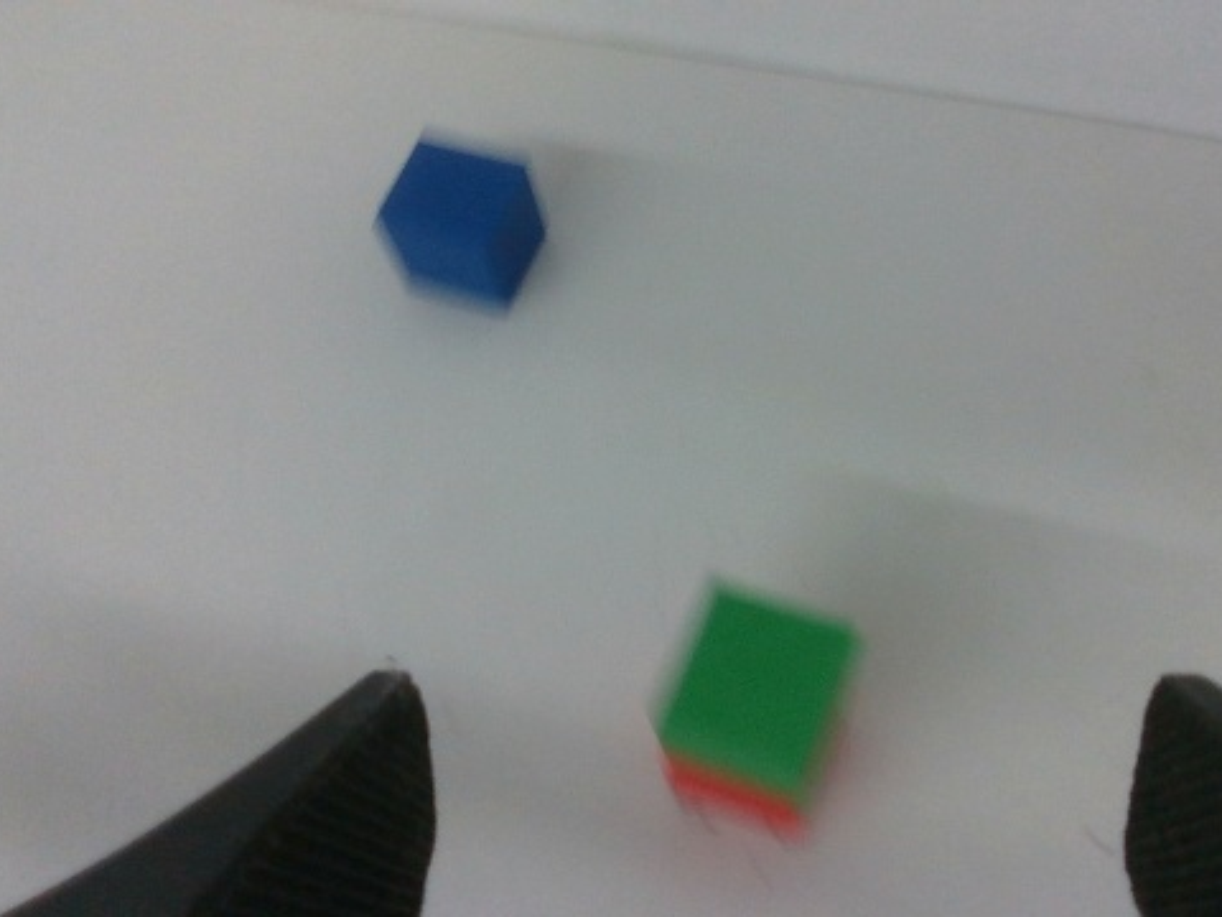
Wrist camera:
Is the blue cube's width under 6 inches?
Yes.
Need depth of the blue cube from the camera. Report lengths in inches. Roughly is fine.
19
